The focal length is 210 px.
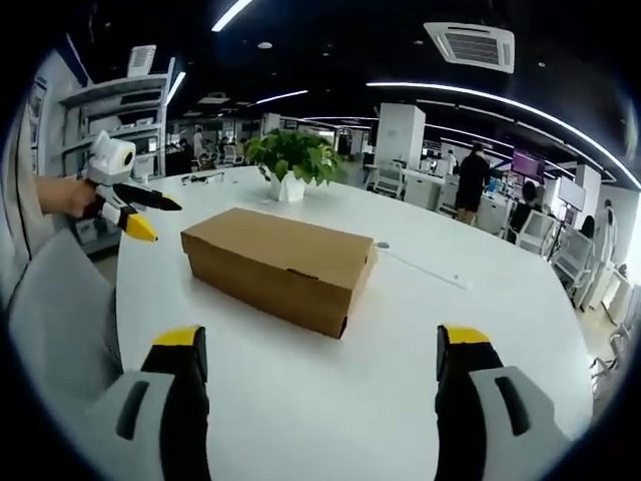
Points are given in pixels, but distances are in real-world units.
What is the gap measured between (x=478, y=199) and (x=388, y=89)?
3.54 metres

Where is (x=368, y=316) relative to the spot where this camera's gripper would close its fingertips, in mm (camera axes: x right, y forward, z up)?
(61, 176, -67)

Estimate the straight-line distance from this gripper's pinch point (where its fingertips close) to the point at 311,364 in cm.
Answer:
13.6

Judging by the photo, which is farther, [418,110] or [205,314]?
[418,110]

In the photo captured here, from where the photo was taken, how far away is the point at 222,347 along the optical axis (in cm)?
22.2

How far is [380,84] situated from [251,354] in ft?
15.53

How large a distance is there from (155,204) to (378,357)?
412 mm

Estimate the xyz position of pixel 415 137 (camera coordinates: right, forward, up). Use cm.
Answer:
(249.3, 475.8, 262.6)

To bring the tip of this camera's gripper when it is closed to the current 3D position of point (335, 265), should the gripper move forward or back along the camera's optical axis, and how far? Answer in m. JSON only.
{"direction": "forward", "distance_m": 0.134}

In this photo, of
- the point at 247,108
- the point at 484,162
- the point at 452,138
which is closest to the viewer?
the point at 484,162

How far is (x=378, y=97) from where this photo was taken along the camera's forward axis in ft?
14.84

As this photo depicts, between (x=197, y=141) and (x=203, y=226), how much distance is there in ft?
20.71

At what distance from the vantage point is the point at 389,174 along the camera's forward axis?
317.4 cm

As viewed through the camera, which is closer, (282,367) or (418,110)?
(282,367)

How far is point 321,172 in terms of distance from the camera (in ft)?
2.47

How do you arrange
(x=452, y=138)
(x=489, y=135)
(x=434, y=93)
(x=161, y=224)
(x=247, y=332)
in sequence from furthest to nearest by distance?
1. (x=452, y=138)
2. (x=489, y=135)
3. (x=434, y=93)
4. (x=161, y=224)
5. (x=247, y=332)

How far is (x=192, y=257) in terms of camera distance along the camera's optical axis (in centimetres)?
31.7

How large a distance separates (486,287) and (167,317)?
64.0 centimetres

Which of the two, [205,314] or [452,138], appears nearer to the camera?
[205,314]

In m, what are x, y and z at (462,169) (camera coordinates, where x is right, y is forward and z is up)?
(1.817, 2.178, 0.864)

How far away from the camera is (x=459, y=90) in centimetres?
246.2

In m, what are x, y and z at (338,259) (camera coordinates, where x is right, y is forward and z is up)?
(0.022, 0.276, -0.029)

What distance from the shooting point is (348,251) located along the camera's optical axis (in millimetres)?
299

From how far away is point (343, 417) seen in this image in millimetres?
156

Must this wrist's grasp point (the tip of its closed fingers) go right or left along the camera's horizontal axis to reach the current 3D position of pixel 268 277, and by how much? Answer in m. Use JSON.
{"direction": "left", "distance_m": 0.077}

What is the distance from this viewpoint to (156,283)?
301 millimetres

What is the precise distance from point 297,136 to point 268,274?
23.12 inches
